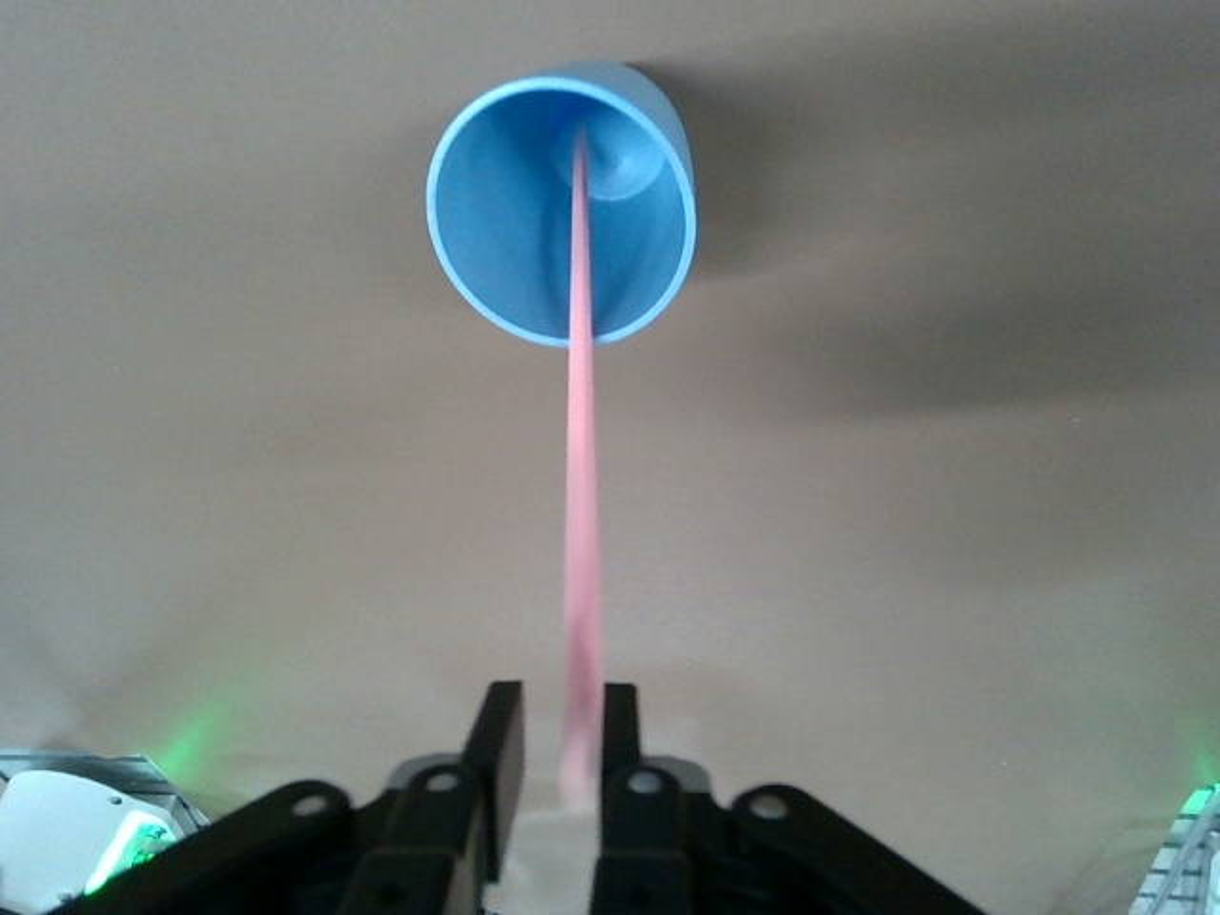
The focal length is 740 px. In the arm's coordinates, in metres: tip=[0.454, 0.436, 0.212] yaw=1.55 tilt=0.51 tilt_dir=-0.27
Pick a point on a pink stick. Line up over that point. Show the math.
Pink stick: at (582, 551)
Where the gripper would land: (566, 729)
Offset right in the image: about -0.001 m
Offset up in the image: about 0.022 m
Image right, in the arm's axes = (cos(yaw), sin(yaw)) = (cos(1.55), sin(1.55)) = (0.021, 1.000)
Image up, in the arm's axes = (-sin(yaw), cos(yaw)) = (-1.000, 0.021)
Move = offset right * image right + offset up * image up = -0.001 * (0.021, 1.000) + 0.022 * (-1.000, 0.021) = (-0.022, -0.001) m
Goal = tip + move = (0.454, 0.436) + (-0.022, -0.001) = (0.432, 0.435) m
Distance to move = sqrt((-0.022)^2 + (-0.001)^2) = 0.022 m
Lined up before moving (within 0.02 m)? 0.022 >= 0.02, so no
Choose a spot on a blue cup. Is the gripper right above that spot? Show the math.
Blue cup: at (502, 162)
Where the gripper would land: (566, 729)
Offset right in the image: about -0.048 m
Offset up in the image: about 0.083 m
Image right, in the arm's axes = (cos(yaw), sin(yaw)) = (cos(1.55), sin(1.55)) = (0.021, 1.000)
Image up, in the arm's axes = (-sin(yaw), cos(yaw)) = (-1.000, 0.021)
Move = offset right * image right + offset up * image up = -0.048 * (0.021, 1.000) + 0.083 * (-1.000, 0.021) = (-0.084, -0.046) m
Goal = tip + move = (0.454, 0.436) + (-0.084, -0.046) = (0.370, 0.390) m
Distance to move = sqrt((-0.084)^2 + (-0.046)^2) = 0.096 m
Lined up (within 0.02 m)? 0.096 >= 0.02, so no
